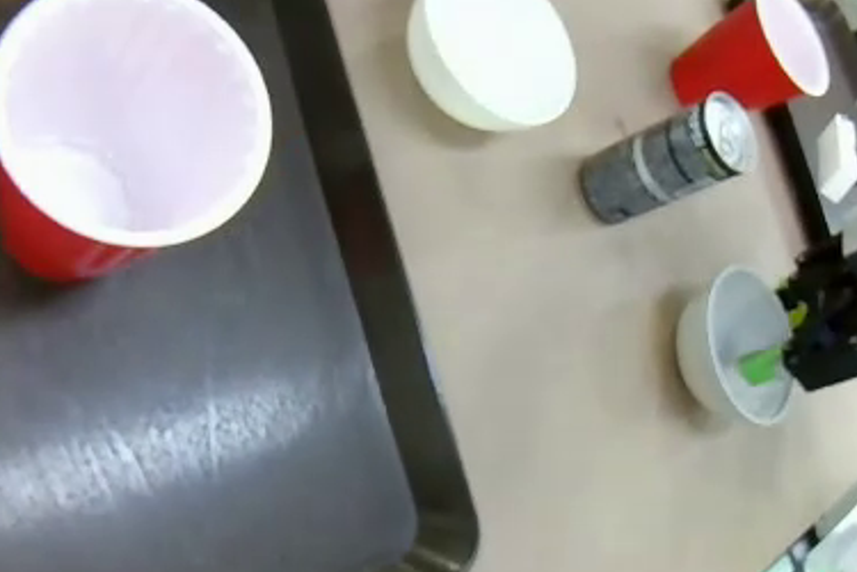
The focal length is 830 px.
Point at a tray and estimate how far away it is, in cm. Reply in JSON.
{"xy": [106, 479], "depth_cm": 33.9}
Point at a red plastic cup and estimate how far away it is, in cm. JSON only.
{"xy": [762, 56], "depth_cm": 58.8}
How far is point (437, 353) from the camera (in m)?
0.475
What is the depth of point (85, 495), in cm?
33.1
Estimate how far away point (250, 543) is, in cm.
38.1
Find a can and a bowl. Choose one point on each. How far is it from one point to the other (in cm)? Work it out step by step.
Can: pixel (700, 147), depth ≈ 49.2 cm
Bowl: pixel (492, 56), depth ≈ 49.7 cm
Difference across the image ≈ 14.2 cm
Depth difference = 49.7 − 49.2 = 0.5 cm
Straight-line distance = √(difference across the image² + depth difference²) = √(14.2² + 0.5²) = 14.2 cm
